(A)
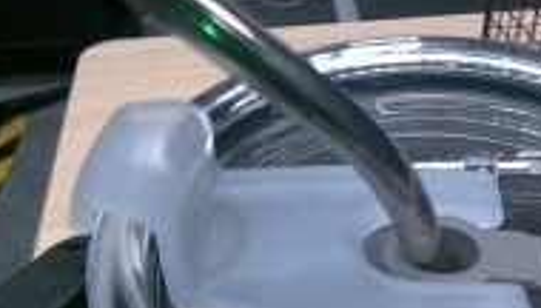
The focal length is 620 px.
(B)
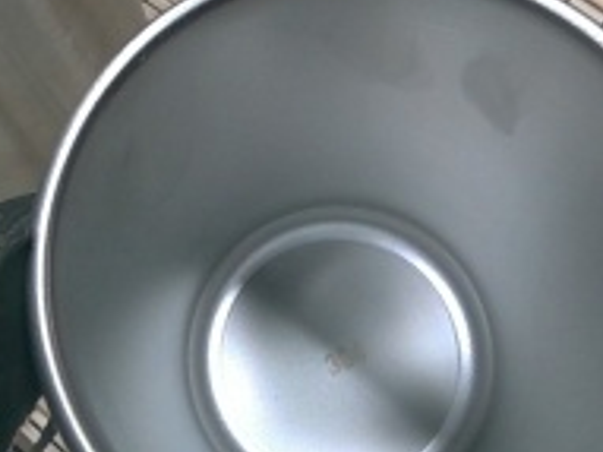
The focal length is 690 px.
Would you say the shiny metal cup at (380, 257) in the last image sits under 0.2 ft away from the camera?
no
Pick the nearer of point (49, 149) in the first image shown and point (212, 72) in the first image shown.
point (212, 72) in the first image shown
